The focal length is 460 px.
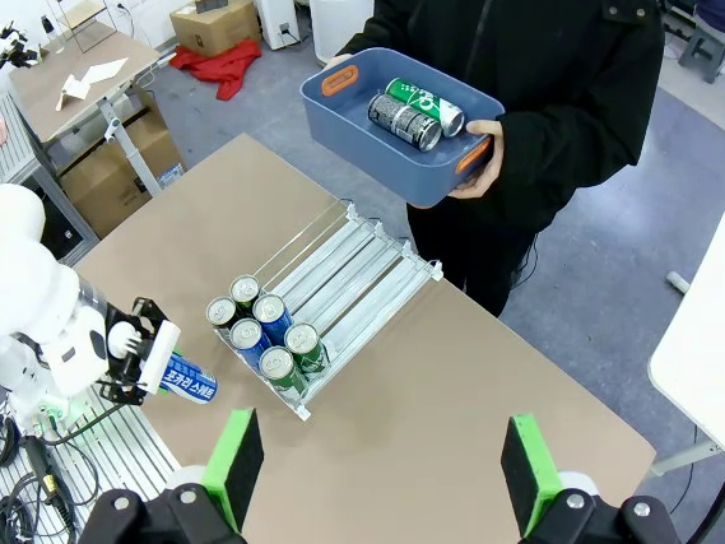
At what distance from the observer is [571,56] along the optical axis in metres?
0.598

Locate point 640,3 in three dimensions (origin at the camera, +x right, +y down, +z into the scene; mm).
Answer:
(400, -401, 500)

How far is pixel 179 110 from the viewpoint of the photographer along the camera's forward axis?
2648mm

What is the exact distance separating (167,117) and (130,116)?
2.216ft

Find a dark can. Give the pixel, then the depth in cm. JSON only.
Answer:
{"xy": [401, 121], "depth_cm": 67.1}

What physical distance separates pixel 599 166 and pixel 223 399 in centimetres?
76.1

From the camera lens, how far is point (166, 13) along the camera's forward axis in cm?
290.3

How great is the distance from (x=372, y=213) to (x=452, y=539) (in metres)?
1.634

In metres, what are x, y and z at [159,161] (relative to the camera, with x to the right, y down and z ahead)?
(-0.986, -0.548, 2.047)

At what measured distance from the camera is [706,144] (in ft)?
7.375

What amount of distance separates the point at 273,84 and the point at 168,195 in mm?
1882

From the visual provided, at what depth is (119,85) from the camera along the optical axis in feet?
4.949

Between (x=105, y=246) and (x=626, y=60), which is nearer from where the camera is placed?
(x=626, y=60)

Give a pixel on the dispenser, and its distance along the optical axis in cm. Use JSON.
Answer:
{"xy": [352, 265], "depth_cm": 90.0}

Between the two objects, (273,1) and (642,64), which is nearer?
(642,64)

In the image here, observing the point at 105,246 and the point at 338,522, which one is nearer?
the point at 338,522

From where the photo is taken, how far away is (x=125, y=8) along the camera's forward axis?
259.8cm

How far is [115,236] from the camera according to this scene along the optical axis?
1006 millimetres

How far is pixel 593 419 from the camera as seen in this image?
701mm

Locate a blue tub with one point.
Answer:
(352, 112)

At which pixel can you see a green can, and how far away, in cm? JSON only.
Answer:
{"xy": [417, 100], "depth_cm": 68.2}
